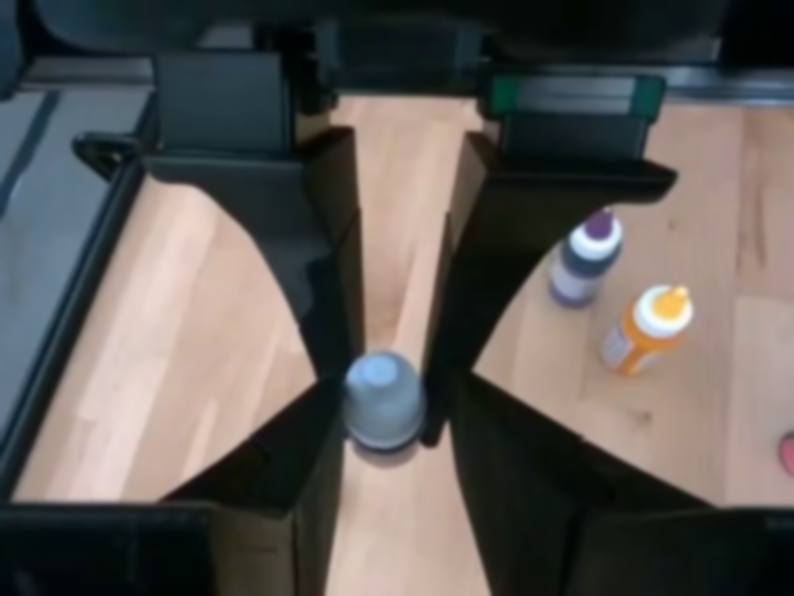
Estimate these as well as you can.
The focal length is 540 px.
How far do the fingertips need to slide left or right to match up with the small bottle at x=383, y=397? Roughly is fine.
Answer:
4 mm left
